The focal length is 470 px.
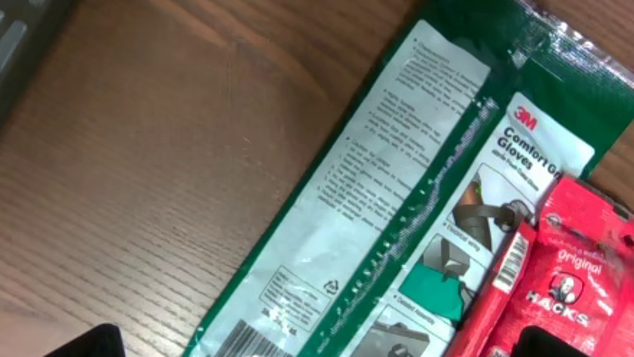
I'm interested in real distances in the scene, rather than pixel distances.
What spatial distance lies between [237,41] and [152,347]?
7.25 inches

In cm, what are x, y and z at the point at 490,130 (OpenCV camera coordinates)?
(9.7, -2.7, 26.2)

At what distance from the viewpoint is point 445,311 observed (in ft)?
0.848

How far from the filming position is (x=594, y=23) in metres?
0.285

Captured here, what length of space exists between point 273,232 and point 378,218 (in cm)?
5.9

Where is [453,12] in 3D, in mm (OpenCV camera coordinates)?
(77, -95, 268)

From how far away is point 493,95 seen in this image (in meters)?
0.264

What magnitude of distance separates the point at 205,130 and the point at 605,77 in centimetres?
23.1

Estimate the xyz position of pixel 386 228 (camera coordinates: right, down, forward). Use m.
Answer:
(0.038, 0.027, 0.258)

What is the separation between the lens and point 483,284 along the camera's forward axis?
0.850ft

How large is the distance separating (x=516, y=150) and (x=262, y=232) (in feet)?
0.496

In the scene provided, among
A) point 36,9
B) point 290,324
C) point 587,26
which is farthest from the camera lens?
point 587,26

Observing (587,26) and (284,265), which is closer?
(284,265)

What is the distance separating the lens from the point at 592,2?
0.285 m

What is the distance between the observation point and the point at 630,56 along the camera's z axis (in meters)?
0.288

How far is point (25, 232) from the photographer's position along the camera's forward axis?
262mm

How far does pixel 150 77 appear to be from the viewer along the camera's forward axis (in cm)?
26.6

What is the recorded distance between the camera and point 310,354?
10.11 inches

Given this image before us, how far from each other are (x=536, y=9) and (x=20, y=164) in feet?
1.005

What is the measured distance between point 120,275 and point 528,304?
0.229 meters

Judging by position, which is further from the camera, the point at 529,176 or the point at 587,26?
the point at 587,26

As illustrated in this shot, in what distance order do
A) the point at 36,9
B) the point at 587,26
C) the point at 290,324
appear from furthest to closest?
the point at 587,26 → the point at 290,324 → the point at 36,9
